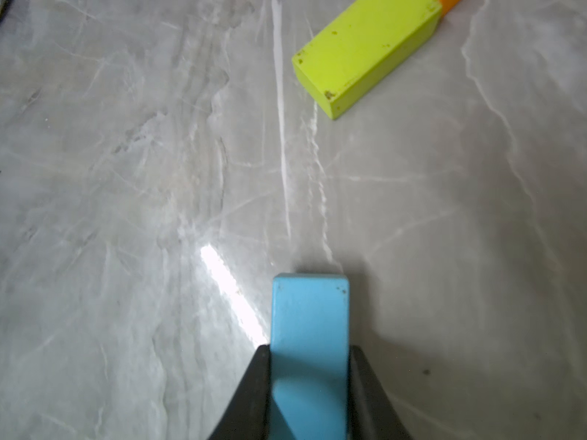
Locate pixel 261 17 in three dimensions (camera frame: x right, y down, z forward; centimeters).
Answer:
(-1.7, -10.5, 13.9)

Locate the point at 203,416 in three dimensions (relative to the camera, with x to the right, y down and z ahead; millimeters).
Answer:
(-40, 82, 114)

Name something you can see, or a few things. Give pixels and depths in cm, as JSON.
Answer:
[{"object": "blue block", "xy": [309, 308], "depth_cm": 8.8}, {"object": "green block", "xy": [364, 53], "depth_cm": 10.5}, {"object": "desk", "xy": [113, 228], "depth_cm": 14.2}]

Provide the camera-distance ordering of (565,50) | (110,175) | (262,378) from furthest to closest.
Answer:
(110,175), (565,50), (262,378)

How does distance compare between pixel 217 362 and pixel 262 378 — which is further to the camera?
pixel 217 362

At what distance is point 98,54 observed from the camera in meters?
0.17

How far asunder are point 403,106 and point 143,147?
0.457ft

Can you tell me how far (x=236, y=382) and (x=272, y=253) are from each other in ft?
0.18

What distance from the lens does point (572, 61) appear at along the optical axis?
0.315 ft

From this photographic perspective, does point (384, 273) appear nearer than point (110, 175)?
Yes

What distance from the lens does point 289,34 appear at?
13.3 centimetres

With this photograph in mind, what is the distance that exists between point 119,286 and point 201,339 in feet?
0.18

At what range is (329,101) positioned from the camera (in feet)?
0.35

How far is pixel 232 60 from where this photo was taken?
0.456ft

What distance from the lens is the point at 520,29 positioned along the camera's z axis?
0.10m

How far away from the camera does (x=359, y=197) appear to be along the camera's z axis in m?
0.11

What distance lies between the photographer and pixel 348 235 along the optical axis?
0.11m

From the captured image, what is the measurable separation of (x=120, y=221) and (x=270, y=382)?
0.374 feet
